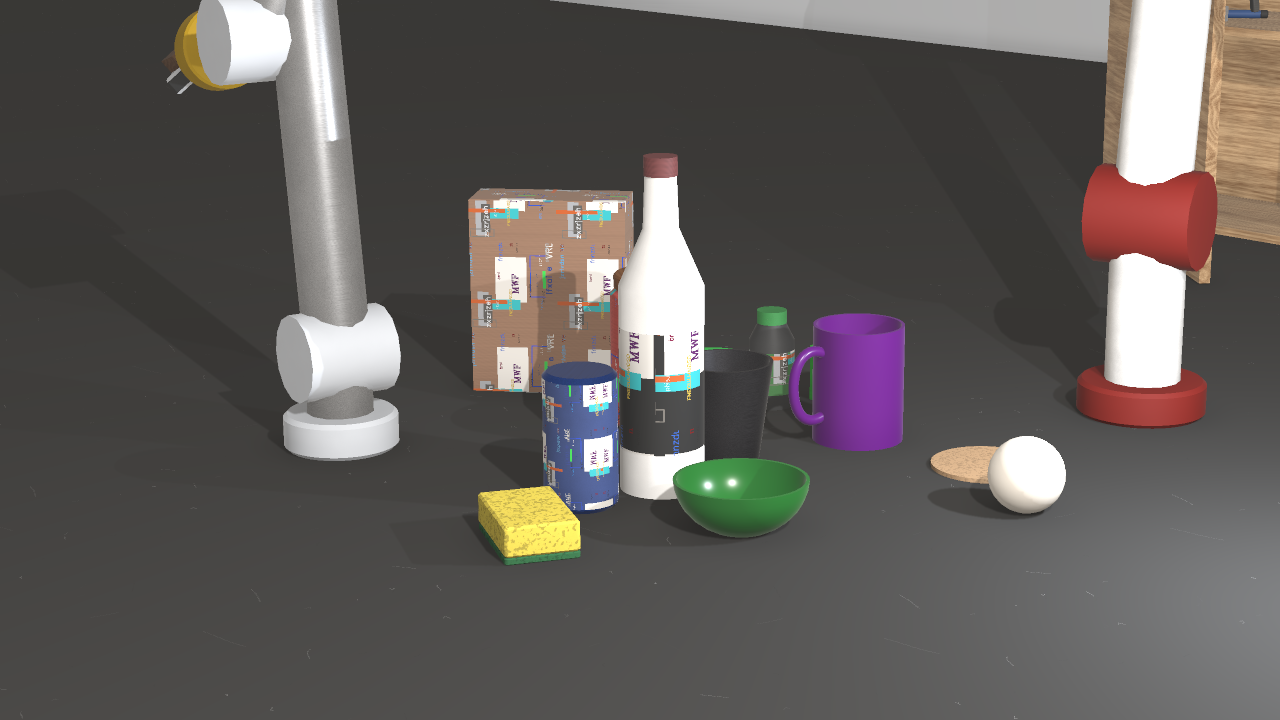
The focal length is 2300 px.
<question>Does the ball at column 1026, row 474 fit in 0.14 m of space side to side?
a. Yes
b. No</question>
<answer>a</answer>
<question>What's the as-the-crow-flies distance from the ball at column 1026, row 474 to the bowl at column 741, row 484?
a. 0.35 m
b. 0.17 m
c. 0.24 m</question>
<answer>c</answer>
